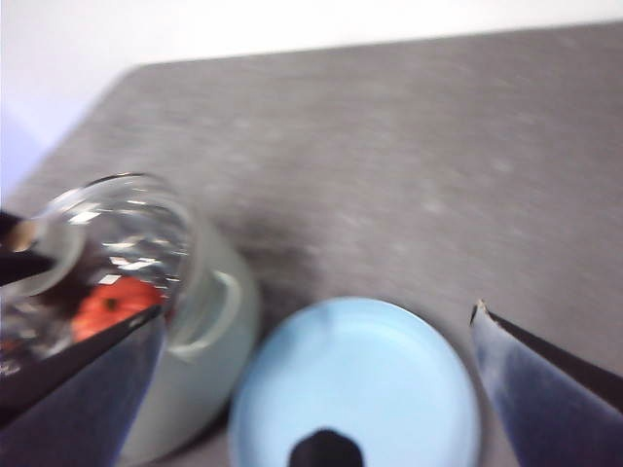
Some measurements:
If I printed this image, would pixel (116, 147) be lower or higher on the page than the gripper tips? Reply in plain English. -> In the image, pixel (116, 147) appears higher than the gripper tips.
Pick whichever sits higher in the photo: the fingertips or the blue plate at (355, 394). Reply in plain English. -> The fingertips are higher in the photo.
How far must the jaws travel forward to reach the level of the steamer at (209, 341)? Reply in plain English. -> The gripper's remaining advance to be level with the steamer at (209, 341) is 15.6 centimeters.
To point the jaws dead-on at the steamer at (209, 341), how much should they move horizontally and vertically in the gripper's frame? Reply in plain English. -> To center the steamer at (209, 341) on the tool axis, the gripper moves 8.0 centimeters left and 11.8 centimeters down.
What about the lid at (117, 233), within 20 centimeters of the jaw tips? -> no
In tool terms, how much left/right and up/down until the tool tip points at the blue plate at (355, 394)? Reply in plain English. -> Aiming the tool tip at the blue plate at (355, 394) without moving forward requires 3.2 centimeters right and 19.7 centimeters down.
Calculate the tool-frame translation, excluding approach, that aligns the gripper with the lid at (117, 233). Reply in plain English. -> In the tool frame, pointing the fingers straight at the lid at (117, 233) calls for a shift of 21.0 centimeters left and 9.6 centimeters down.
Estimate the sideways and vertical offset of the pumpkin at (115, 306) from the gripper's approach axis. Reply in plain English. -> Aligning the claw with the pumpkin at (115, 306) in the gripper frame takes 17.8 centimeters left and 12.9 centimeters down.
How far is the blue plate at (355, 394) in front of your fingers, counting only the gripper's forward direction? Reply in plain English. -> The gripper's remaining advance to be level with the blue plate at (355, 394) is 18.9 centimeters.
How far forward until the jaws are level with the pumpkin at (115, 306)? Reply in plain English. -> Moving straight along its axis, the tool tip reaches the level of the pumpkin at (115, 306) after 22.2 centimeters.
